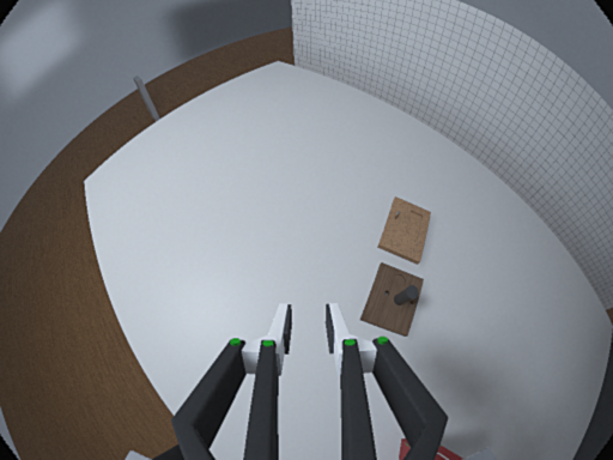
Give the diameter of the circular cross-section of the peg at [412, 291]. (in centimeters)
2

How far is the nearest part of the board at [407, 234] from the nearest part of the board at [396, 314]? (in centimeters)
3

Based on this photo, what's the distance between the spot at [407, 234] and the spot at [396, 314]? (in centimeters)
16

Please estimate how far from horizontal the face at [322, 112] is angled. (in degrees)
0

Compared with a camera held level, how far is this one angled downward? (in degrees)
62

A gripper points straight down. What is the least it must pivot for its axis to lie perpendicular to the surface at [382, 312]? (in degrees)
0

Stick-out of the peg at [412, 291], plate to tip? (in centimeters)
6

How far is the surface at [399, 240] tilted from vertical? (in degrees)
89

